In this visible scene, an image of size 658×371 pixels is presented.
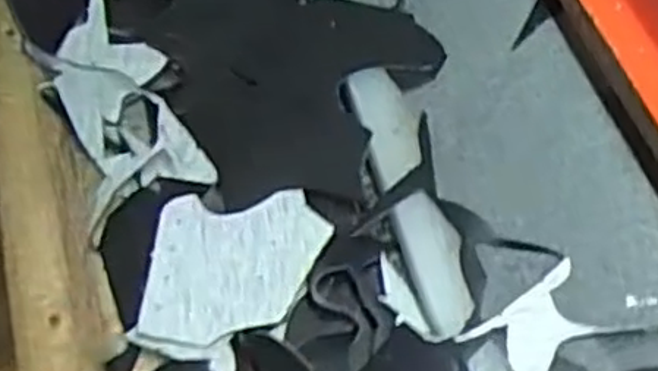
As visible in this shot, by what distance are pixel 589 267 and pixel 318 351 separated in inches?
6.71

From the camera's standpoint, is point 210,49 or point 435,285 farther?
point 210,49

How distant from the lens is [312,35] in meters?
0.65

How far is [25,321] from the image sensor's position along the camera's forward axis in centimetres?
51.4

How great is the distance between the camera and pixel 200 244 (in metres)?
0.58

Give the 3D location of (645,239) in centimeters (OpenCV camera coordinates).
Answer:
(19.1, 3.3, 55.2)

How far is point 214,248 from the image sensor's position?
57.9cm

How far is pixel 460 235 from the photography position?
559 mm

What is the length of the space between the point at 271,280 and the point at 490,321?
0.445ft

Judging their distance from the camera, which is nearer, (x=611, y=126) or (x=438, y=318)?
(x=438, y=318)

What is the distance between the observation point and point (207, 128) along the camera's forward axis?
0.64m

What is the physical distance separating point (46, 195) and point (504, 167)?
11.09 inches

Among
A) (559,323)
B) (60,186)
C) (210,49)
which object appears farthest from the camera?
(210,49)

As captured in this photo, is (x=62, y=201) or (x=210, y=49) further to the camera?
(x=210, y=49)

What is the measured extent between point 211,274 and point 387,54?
0.620 feet

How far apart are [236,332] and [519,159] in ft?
0.67

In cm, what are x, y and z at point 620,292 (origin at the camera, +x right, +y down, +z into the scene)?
(17.2, 6.3, 54.3)

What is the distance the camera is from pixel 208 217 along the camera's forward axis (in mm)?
588

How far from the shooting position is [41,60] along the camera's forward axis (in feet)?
2.00

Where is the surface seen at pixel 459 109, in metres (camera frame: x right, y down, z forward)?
(0.086, -0.050, 0.608)

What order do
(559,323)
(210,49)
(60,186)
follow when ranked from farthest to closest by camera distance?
(210,49) → (60,186) → (559,323)

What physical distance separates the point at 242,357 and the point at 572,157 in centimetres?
23.7

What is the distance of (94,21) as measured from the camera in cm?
66.2
